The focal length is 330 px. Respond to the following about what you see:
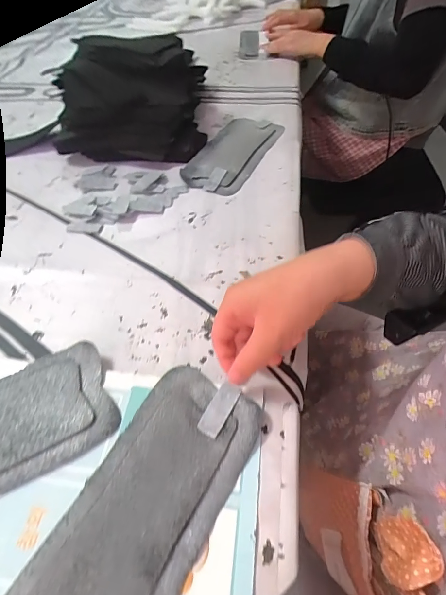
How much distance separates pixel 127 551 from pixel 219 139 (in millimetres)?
570

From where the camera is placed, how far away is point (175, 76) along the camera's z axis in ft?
1.84

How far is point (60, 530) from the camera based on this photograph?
237 mm

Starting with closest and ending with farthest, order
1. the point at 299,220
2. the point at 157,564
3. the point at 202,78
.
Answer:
the point at 157,564, the point at 299,220, the point at 202,78

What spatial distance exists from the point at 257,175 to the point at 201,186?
0.287ft

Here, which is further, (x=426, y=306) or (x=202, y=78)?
(x=202, y=78)

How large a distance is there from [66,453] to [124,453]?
0.05 metres

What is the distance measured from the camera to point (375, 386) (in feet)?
1.40

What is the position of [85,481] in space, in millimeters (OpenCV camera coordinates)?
(-105, 141, 255)

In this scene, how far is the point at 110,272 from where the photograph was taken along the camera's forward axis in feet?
1.33

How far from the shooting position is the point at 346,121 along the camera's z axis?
0.90m

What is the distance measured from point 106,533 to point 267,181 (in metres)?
0.46

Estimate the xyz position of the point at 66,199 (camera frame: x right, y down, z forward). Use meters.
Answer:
(-0.231, -0.145, 0.493)

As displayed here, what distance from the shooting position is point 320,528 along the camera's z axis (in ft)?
1.20

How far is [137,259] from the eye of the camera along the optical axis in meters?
0.41

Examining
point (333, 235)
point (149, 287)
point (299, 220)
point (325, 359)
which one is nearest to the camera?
point (149, 287)

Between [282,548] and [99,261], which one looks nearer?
[282,548]

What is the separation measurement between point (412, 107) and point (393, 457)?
826 mm

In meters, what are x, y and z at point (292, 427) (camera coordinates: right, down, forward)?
(0.058, 0.107, 0.277)

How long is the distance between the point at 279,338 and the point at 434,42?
0.84 meters

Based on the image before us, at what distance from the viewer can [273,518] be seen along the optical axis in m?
0.24

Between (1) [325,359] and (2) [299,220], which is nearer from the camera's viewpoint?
(2) [299,220]

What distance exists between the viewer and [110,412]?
0.943 feet
